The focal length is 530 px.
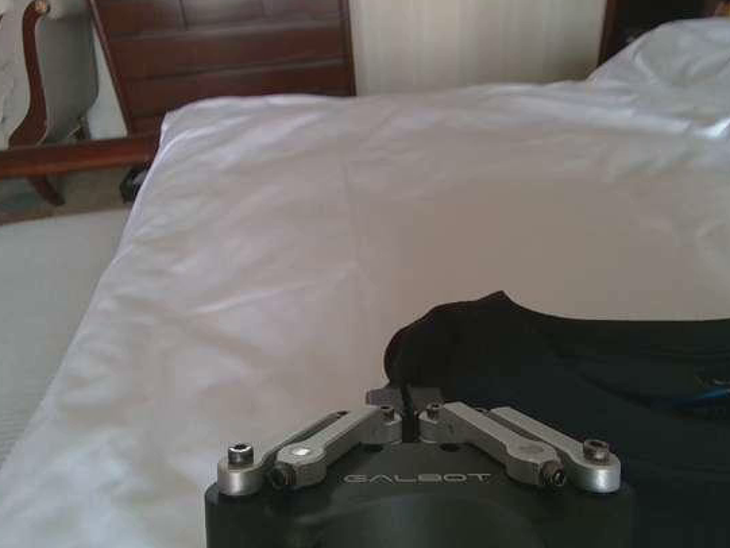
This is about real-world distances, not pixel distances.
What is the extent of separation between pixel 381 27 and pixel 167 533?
10.071 feet

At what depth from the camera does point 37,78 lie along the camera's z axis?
2207 millimetres

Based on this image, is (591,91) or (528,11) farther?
(528,11)

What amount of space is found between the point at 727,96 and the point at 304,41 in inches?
77.08

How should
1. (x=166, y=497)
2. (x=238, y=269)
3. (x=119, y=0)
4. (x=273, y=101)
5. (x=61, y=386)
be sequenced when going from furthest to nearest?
(x=119, y=0) > (x=273, y=101) > (x=238, y=269) > (x=61, y=386) > (x=166, y=497)

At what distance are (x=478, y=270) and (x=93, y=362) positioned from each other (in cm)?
37.8

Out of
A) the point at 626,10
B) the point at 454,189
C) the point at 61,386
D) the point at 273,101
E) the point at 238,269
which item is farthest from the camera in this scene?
the point at 626,10

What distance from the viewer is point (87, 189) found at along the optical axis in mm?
2651

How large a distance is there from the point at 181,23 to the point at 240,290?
2.291 metres

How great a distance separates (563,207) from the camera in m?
0.663

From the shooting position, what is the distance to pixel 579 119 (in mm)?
1015

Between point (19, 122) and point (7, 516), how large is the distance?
244.0 centimetres

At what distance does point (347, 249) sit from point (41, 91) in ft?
7.372

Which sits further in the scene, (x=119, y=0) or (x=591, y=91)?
(x=119, y=0)

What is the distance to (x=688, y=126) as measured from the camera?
0.925m

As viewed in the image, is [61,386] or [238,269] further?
[238,269]

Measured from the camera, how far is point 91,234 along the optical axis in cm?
110.9

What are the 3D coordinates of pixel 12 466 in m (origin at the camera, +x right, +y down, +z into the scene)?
(-0.251, 0.137, 0.379)

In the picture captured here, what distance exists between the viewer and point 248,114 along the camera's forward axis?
111.4cm

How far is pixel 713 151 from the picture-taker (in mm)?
776

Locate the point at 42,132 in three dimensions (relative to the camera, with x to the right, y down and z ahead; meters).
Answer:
(-1.404, -0.615, 2.319)

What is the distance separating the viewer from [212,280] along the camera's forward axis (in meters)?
0.582

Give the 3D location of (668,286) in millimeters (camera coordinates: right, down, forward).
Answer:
(293, 12, 505)
